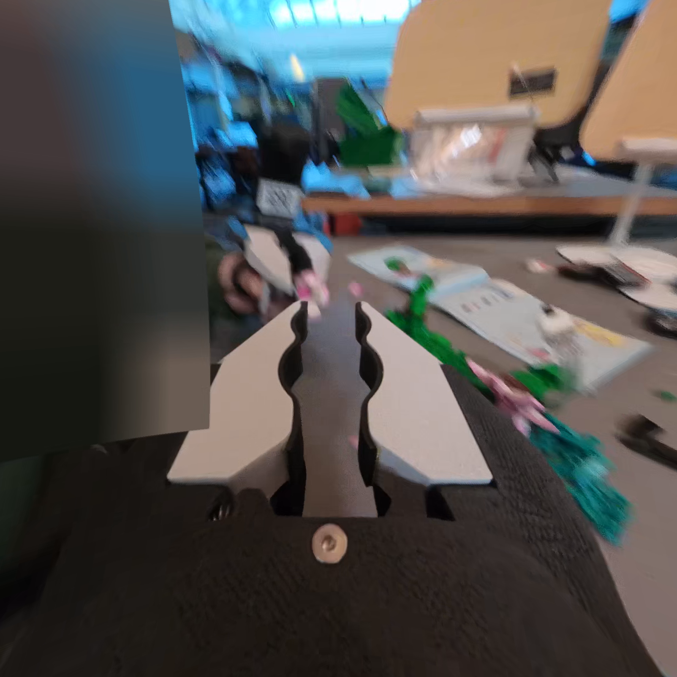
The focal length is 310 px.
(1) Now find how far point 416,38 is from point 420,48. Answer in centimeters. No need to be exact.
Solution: Estimated: 2 cm.
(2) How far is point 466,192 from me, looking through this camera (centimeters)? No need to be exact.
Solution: Looks like 59 cm.
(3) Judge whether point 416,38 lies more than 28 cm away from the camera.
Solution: yes
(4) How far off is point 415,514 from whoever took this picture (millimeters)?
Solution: About 58 mm from the camera.
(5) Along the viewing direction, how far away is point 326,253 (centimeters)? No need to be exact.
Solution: The depth is 24 cm.
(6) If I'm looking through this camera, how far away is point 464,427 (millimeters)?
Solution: Point 464,427 sits about 76 mm away.
